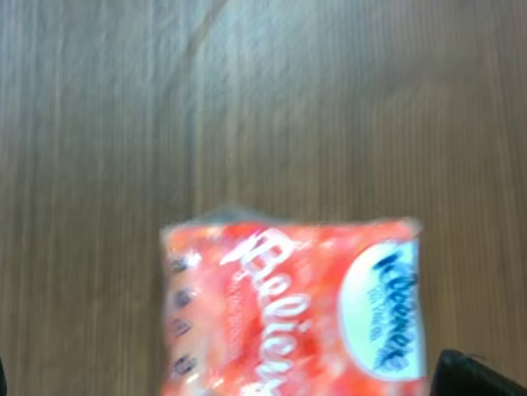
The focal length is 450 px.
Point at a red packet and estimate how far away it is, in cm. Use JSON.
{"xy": [294, 330], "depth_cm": 11.0}
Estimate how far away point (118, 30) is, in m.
0.152
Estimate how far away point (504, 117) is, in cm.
15.7
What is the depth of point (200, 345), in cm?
11.0
